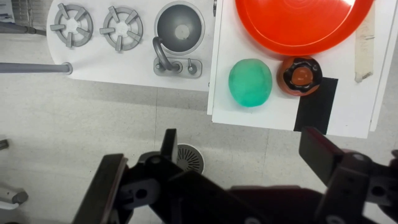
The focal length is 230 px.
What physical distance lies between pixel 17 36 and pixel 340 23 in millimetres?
1528

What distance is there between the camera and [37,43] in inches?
48.59

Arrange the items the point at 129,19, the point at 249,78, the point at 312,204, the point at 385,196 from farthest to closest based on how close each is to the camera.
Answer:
the point at 129,19 → the point at 249,78 → the point at 385,196 → the point at 312,204

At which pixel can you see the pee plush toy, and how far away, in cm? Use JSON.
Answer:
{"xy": [250, 82], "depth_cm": 30.4}

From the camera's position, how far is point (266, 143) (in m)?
1.20

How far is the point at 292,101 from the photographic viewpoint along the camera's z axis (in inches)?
13.94

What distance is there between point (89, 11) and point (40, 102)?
2.697ft

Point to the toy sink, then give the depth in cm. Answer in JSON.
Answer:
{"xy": [180, 26], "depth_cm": 74.6}

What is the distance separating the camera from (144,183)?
0.360ft

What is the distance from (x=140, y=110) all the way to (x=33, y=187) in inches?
33.75

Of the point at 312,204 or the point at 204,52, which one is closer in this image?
the point at 312,204

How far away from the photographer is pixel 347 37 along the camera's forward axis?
0.33 m

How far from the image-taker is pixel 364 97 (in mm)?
342

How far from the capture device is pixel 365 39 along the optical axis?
1.076ft

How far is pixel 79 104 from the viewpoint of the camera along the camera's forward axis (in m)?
1.27

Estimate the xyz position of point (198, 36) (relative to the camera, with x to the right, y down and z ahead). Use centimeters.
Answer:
(0.0, -23.7, 72.0)

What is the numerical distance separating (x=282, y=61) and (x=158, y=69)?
1.505 feet

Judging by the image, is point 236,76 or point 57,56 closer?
point 236,76

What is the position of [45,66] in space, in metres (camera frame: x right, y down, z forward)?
(-0.448, -0.132, 0.670)

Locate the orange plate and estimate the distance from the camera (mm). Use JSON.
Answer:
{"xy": [298, 28], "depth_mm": 331}
